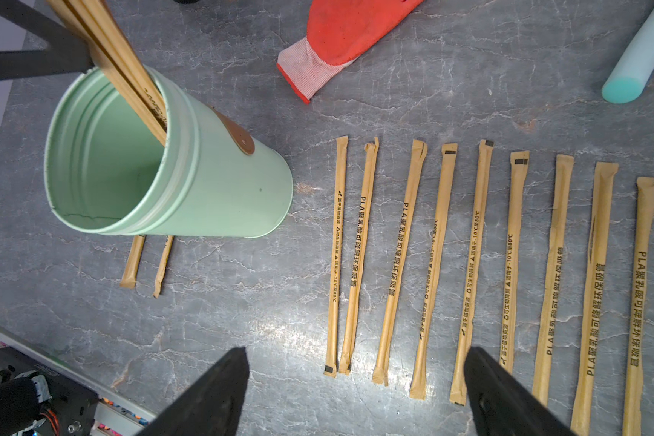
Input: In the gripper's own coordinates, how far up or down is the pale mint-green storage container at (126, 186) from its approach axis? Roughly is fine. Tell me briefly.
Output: Go 2 centimeters up.
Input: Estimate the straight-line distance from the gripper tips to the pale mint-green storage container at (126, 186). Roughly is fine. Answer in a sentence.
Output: The straight-line distance between the gripper tips and the pale mint-green storage container at (126, 186) is 22 centimeters.
